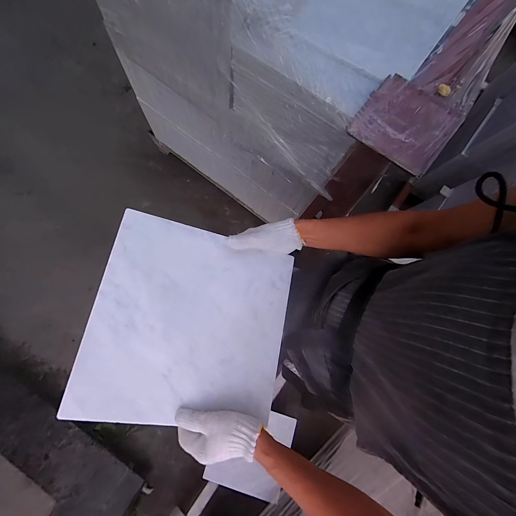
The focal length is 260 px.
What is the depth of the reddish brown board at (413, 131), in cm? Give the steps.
Endpoints: (368, 99), (443, 147)
Actual size ~ 14.6 cm
Size in pixels = sqrt((443 - 368)**2 + (147 - 99)**2) = 89 px
Distance from the camera = focal length * actual size / size in pixels = 260 * 14.6 / 89 = 42.7 cm
